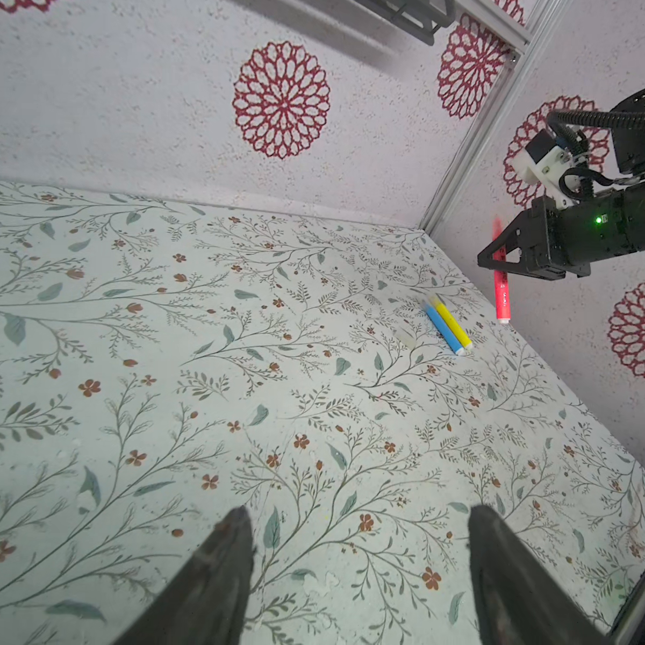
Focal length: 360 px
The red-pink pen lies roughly 0.39 m from the fingertips.
